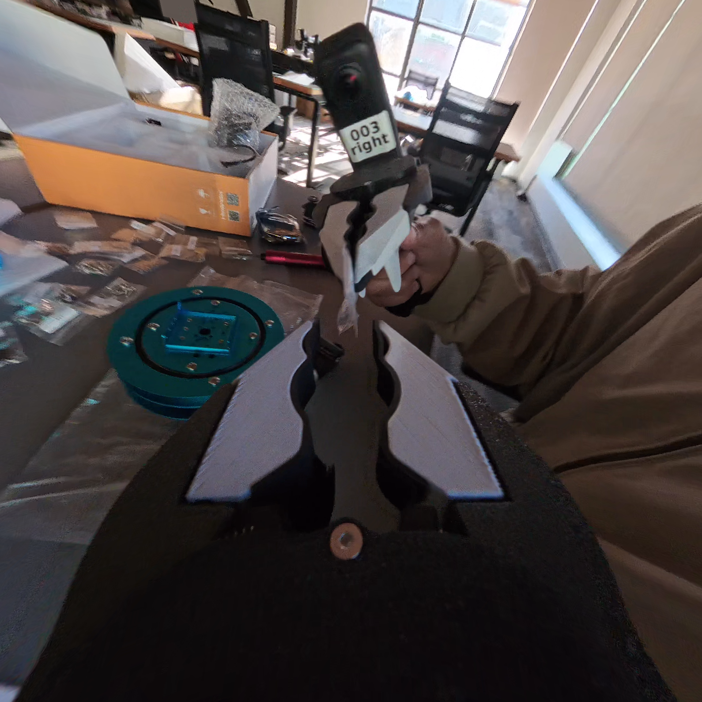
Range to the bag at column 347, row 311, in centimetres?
Estimated at 16.1 centimetres.
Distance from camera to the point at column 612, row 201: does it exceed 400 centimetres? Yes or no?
no
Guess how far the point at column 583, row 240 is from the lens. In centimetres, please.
Around 256.7 centimetres.
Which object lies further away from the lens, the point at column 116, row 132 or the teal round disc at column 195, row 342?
The point at column 116, row 132, by depth.
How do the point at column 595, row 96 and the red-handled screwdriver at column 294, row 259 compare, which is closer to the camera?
The red-handled screwdriver at column 294, row 259 is nearer the lens.
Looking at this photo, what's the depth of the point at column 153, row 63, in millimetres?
Close to 2226 millimetres.
